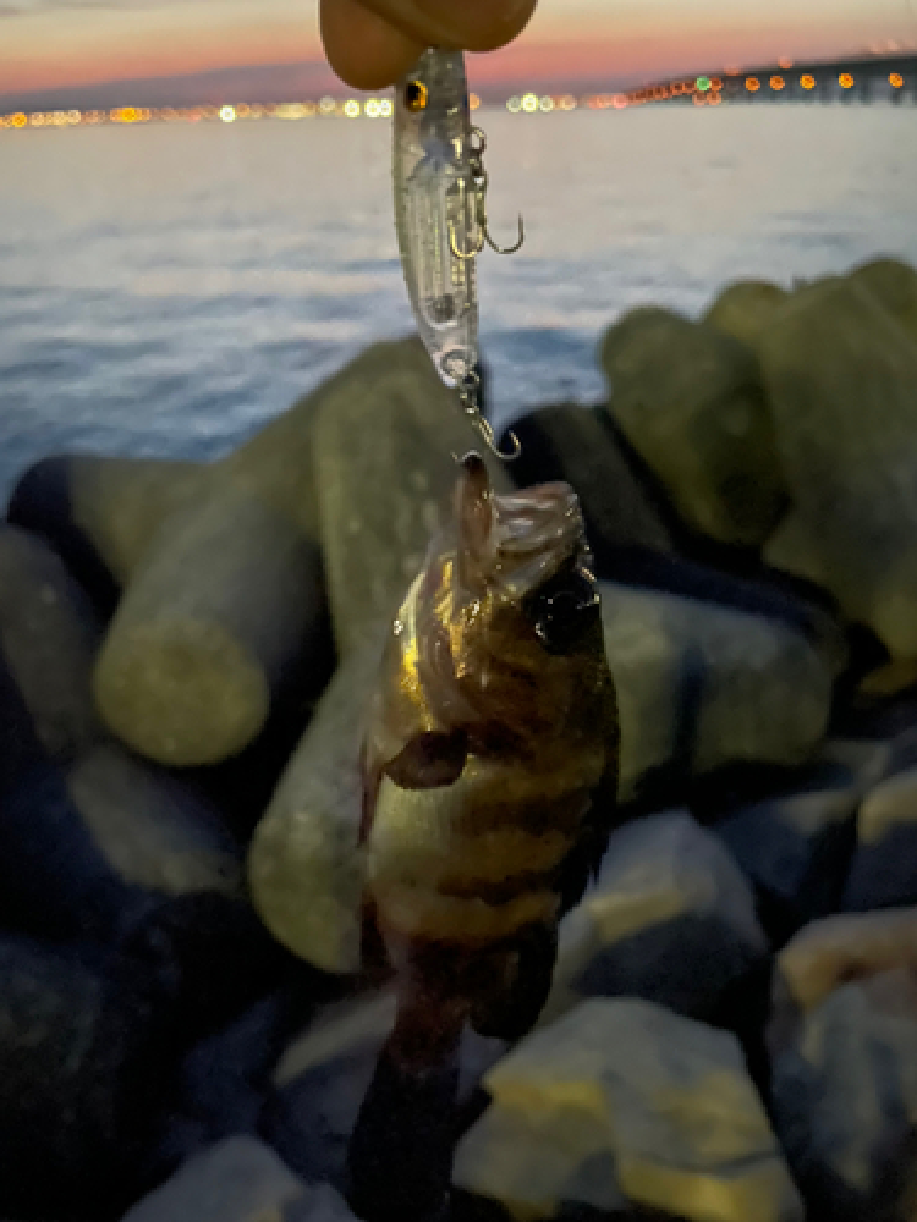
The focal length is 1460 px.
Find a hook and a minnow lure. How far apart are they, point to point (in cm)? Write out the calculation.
Hook: at (482, 208), depth ≈ 22.7 cm
Minnow lure: at (446, 221), depth ≈ 22.3 cm
Offset across the image ≈ 0.6 cm
Depth offset = 22.7 - 22.3 = 0.4 cm
Total distance = √(offset across the image² + depth offset²) = √(0.6² + 0.4²) = 0.7 cm
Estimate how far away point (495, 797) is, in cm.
24.1
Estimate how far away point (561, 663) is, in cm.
22.9
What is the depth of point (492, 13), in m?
0.212
